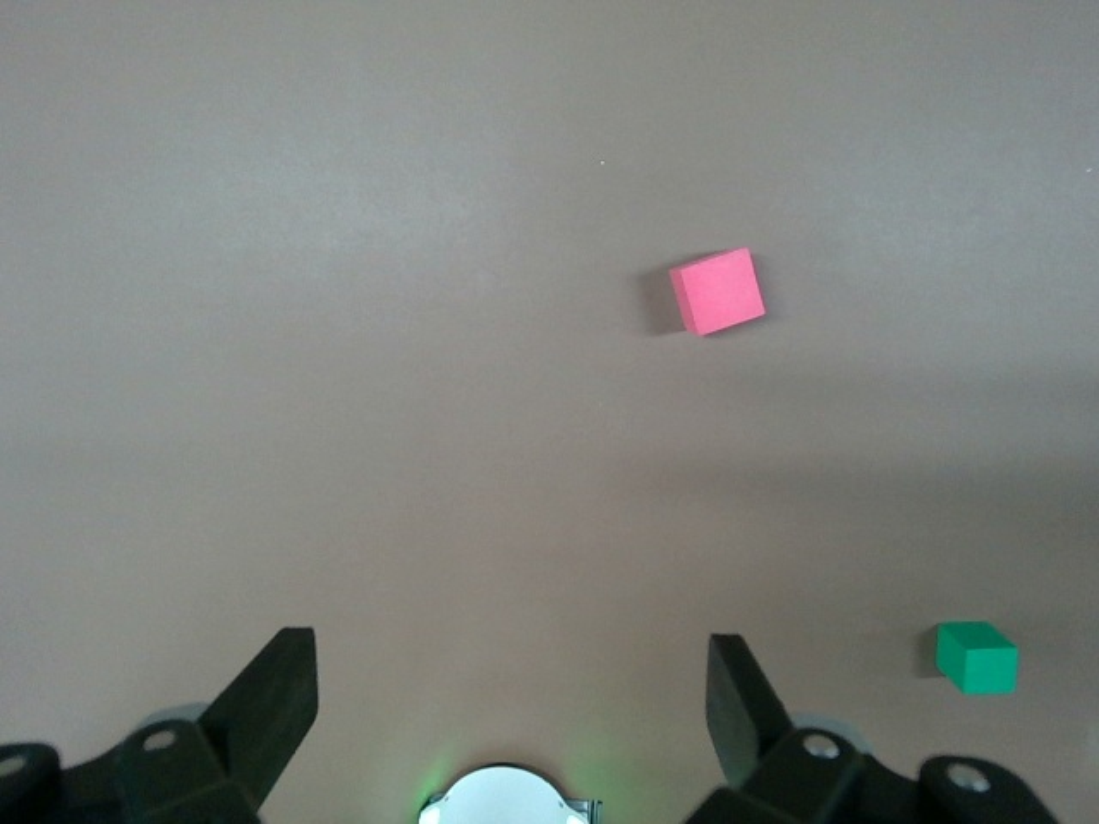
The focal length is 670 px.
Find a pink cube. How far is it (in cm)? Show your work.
Position in the image: (715, 287)
Edge pixels: (679, 303), (755, 281)
Size in pixels = √((755 - 679)² + (303 - 281)²) = 79 px
Physical size ≈ 6.5 cm
Depth = focal length · physical size / size in pixels = 670 · 6.5 / 79 = 55.1 cm
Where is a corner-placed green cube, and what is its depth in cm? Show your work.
Position in the image: (974, 656)
Edge pixels: (977, 622), (977, 692)
Size in pixels = 692 - 622 = 70 px
Physical size ≈ 6.9 cm
Depth = focal length · physical size / size in pixels = 670 · 6.9 / 70 = 66.0 cm
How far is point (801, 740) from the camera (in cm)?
10.7
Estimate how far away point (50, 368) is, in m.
0.65
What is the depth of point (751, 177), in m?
0.60
